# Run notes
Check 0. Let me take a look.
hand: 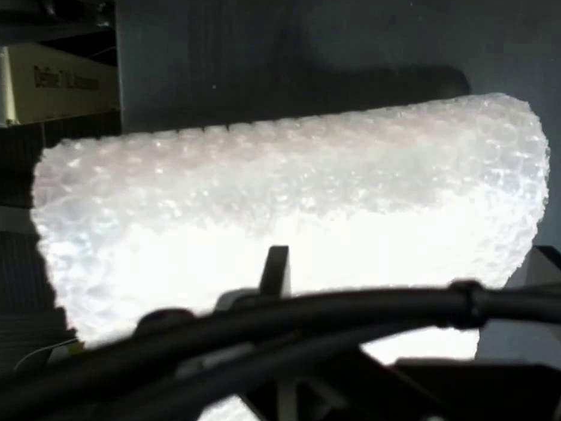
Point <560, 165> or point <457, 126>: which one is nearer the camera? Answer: Point <457, 126>.
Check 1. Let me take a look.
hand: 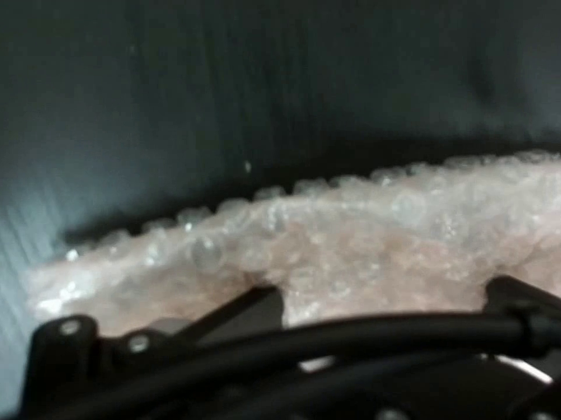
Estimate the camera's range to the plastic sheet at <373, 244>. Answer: 0.133 meters.
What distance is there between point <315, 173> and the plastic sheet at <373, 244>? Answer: 0.029 meters.
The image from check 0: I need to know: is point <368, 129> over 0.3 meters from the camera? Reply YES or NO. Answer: NO.
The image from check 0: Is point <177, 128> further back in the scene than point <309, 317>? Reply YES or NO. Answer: YES.
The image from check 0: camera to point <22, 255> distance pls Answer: 1.085 meters.
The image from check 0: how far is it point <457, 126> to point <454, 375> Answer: 0.130 meters.
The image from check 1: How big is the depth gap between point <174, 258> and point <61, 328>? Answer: 0.031 meters.
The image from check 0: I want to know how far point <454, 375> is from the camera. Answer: 0.089 meters.
